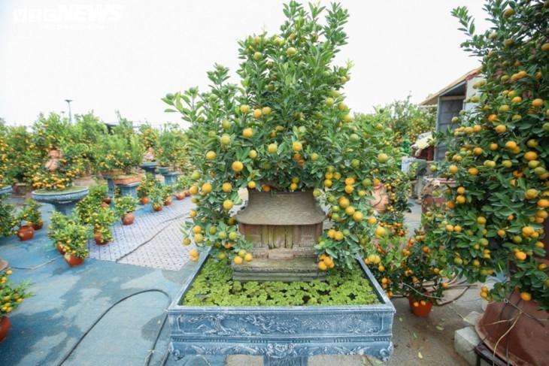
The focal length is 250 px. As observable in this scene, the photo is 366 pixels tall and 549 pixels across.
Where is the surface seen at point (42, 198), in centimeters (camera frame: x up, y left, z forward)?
(-36, 559, 593)

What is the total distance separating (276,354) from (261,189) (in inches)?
44.6

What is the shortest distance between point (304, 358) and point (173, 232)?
5846 millimetres

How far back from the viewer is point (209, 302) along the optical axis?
5.62 ft

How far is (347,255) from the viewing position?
5.82ft

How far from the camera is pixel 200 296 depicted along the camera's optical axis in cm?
179

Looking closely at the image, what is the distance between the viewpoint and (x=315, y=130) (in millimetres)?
1793

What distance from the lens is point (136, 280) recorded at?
181 inches

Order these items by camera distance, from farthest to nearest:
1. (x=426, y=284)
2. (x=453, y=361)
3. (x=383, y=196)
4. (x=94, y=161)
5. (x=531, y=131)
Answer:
1. (x=94, y=161)
2. (x=383, y=196)
3. (x=426, y=284)
4. (x=453, y=361)
5. (x=531, y=131)

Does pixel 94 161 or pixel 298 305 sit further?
pixel 94 161

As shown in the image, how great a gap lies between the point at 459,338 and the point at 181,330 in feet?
10.3

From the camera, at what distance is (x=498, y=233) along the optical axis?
5.85 ft

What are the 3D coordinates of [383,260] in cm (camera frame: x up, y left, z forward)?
(-104, -146, 331)

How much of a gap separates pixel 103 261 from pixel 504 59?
698 centimetres

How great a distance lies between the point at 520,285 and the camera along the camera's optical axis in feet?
6.19

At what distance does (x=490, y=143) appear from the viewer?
6.07ft

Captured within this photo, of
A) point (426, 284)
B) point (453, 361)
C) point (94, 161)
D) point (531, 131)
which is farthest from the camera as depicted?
point (94, 161)

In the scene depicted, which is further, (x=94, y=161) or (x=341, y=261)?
(x=94, y=161)

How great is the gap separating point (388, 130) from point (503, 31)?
1254 millimetres

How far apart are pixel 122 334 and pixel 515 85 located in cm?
496

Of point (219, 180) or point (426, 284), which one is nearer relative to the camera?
point (219, 180)

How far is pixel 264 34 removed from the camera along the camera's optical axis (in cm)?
176

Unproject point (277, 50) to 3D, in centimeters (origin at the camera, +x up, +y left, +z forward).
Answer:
(96, -2, 179)
